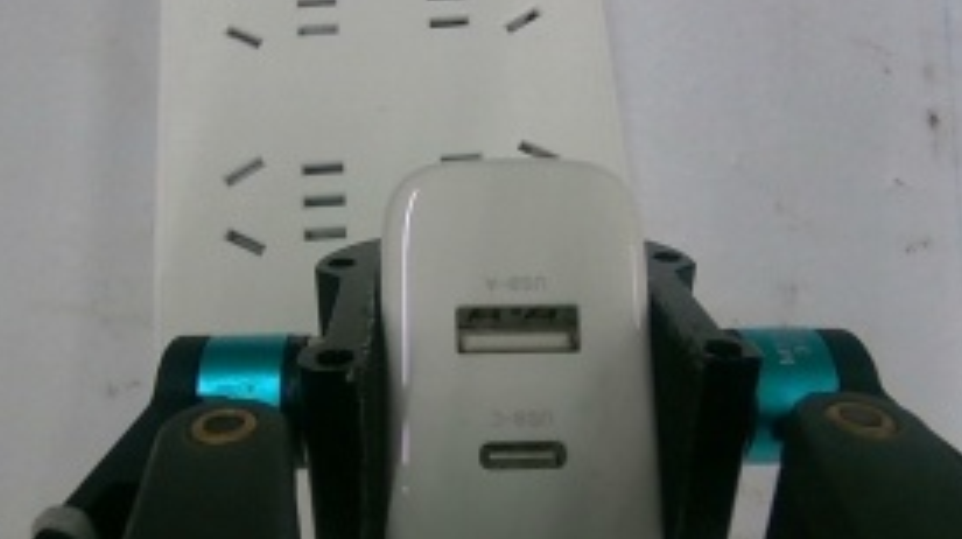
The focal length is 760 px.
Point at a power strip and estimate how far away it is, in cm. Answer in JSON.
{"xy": [379, 54], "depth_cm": 14.4}
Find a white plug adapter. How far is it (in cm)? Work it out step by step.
Position in the image: (522, 526)
Edge pixels: (392, 395), (647, 388)
Size in the image = √((647 − 392)² + (395 − 388)²) = 255 px
Actual size ≈ 3.2 cm
Depth = focal length × actual size / size in the image = 760 × 3.2 / 255 = 9.5 cm
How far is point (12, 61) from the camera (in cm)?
17.8
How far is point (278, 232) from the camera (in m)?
0.14
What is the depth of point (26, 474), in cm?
15.3
